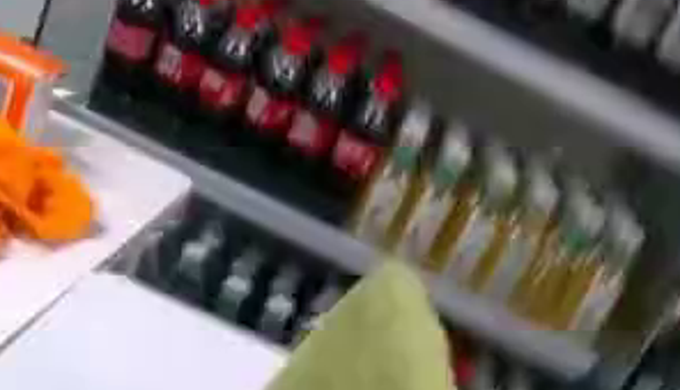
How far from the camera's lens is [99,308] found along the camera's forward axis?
57.4 cm

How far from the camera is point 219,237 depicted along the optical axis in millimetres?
1265

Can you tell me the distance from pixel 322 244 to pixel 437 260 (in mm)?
178

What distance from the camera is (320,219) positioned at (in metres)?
1.144

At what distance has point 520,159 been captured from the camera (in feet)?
4.113

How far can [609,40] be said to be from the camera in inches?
43.43

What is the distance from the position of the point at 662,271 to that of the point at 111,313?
2.717 feet

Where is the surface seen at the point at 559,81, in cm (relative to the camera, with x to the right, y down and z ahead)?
(31.1, -16.0, 106.8)

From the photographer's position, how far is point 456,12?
1073mm

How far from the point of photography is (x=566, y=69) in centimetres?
107.5

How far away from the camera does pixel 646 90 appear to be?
111.6 centimetres

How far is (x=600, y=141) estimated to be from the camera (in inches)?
54.26

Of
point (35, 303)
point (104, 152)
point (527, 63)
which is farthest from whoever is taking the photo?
point (527, 63)

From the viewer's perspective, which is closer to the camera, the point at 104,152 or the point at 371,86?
the point at 104,152

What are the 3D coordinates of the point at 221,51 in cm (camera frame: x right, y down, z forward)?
(-16.5, -20.1, 110.4)

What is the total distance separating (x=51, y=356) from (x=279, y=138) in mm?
663

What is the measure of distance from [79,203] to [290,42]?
51.6cm

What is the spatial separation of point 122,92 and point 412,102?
1.484ft

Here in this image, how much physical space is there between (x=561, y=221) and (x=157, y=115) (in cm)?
62.8

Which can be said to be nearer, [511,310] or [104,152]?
[104,152]

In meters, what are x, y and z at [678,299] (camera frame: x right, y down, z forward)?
(0.474, 0.146, 1.024)

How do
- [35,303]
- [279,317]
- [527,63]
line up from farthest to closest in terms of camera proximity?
[279,317] > [527,63] > [35,303]
